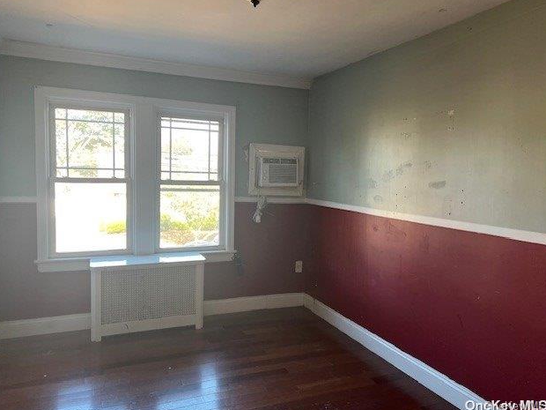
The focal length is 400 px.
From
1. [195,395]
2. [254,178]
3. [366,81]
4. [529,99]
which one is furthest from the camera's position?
[254,178]

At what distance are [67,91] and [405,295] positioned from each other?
10.5 ft

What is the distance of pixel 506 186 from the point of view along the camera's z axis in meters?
2.21

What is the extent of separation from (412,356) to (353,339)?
2.21 feet

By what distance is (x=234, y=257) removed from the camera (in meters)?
4.05

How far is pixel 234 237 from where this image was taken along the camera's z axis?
403 centimetres

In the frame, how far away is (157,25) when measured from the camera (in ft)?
8.81

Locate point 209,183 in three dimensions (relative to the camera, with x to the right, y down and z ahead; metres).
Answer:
(-0.63, -0.21, 3.93)

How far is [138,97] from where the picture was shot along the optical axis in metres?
3.57

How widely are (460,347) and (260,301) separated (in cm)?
213

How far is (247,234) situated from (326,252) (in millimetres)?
817

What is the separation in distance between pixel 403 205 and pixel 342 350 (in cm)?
129

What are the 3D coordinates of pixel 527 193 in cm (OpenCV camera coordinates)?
(135, -6, 211)

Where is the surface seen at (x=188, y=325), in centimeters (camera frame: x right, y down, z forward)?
(-78, 110, 365)

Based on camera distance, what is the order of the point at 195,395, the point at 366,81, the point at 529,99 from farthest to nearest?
the point at 366,81, the point at 195,395, the point at 529,99

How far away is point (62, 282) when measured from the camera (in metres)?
3.48

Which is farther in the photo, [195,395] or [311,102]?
[311,102]

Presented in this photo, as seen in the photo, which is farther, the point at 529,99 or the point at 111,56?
the point at 111,56

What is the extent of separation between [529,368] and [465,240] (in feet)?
2.49

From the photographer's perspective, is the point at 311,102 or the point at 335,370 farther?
the point at 311,102

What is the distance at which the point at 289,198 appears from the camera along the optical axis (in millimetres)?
4221

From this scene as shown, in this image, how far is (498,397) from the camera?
228 cm

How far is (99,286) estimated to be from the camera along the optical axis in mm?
3301
